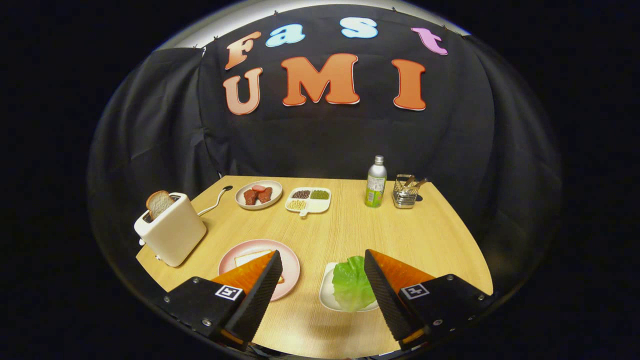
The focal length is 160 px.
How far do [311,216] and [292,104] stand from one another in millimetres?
608

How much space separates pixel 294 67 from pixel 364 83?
35.0cm

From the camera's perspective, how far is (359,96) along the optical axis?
0.612 meters

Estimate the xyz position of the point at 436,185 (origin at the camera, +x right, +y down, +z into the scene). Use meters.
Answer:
(0.622, -0.005, 0.763)

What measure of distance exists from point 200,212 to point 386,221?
718 mm

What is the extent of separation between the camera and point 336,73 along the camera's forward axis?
22.23 inches

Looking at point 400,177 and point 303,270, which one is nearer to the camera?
point 303,270

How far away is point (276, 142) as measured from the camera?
0.845 metres

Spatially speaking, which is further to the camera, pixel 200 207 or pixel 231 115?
pixel 231 115

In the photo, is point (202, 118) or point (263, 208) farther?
point (202, 118)

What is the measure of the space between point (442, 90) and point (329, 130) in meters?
0.636

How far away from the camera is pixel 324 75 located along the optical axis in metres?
0.582

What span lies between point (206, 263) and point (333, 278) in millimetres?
355

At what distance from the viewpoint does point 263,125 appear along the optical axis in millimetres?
801

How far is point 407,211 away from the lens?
531 mm

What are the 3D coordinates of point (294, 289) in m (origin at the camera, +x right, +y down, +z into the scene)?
(-0.067, 0.260, 0.291)

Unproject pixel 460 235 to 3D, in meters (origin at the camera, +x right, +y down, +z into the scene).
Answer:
(0.449, 0.186, 0.379)

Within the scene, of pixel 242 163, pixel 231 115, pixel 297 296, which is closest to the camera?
pixel 297 296

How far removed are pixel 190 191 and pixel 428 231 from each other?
1385mm

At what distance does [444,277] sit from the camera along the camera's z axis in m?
0.066

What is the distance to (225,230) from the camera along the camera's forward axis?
0.466 metres

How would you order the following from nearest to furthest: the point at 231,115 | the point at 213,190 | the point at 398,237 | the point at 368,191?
1. the point at 398,237
2. the point at 368,191
3. the point at 213,190
4. the point at 231,115

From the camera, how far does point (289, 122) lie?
0.757 m
